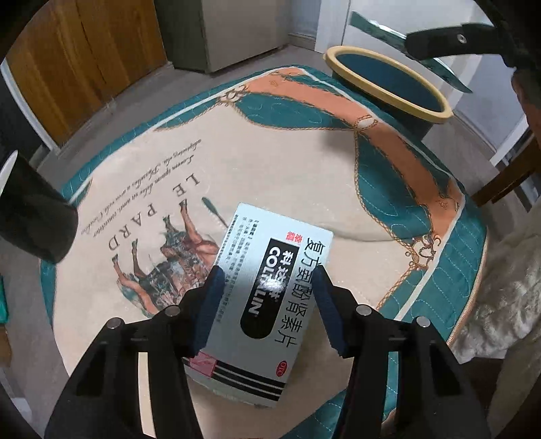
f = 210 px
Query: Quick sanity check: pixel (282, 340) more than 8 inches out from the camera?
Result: nope
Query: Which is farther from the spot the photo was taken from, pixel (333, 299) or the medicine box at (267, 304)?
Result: medicine box at (267, 304)
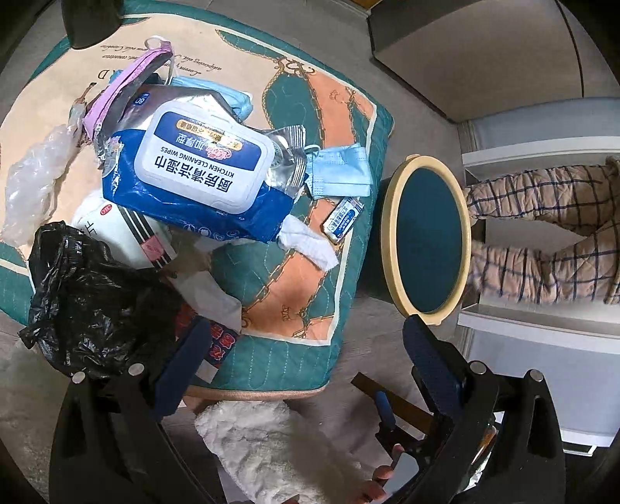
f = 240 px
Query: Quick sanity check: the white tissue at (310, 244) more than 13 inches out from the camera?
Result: nope
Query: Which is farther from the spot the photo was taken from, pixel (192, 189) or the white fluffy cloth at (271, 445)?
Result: white fluffy cloth at (271, 445)
